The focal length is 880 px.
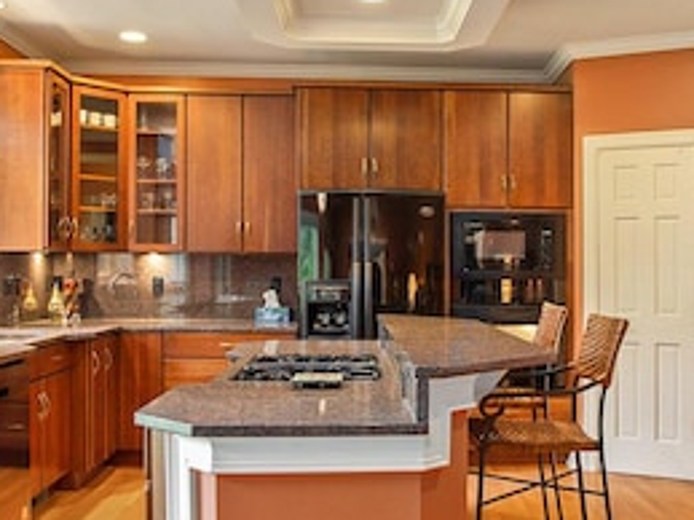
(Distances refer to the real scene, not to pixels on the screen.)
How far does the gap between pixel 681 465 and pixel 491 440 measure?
2.69m

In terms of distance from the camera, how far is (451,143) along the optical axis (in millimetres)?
5531

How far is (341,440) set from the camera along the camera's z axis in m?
2.15

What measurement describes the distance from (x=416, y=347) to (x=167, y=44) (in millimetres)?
3493

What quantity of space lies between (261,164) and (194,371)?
1.41 m

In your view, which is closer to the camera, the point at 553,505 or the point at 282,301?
the point at 553,505

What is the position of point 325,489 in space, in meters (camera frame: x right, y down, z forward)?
(-0.05, 0.56, 2.18)

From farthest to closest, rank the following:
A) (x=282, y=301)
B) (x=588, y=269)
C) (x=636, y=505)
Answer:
(x=282, y=301)
(x=588, y=269)
(x=636, y=505)

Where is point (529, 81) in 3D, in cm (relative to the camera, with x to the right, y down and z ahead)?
(128, -124, 600)

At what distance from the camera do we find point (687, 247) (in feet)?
16.0

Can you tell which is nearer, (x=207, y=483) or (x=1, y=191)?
(x=207, y=483)

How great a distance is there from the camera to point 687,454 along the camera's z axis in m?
4.89

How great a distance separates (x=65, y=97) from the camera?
5.51 metres

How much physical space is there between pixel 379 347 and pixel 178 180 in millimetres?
2518

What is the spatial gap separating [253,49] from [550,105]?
6.28 ft

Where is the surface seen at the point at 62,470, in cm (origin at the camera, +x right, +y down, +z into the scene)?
(-149, 112, 486)

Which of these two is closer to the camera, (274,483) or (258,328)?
(274,483)

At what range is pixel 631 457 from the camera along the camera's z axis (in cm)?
504

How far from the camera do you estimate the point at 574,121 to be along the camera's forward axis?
5315 mm

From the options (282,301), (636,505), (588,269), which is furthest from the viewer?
(282,301)

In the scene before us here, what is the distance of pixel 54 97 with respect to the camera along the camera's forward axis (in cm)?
535

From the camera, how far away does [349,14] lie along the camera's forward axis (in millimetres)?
4777

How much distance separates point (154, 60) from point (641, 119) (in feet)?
10.5
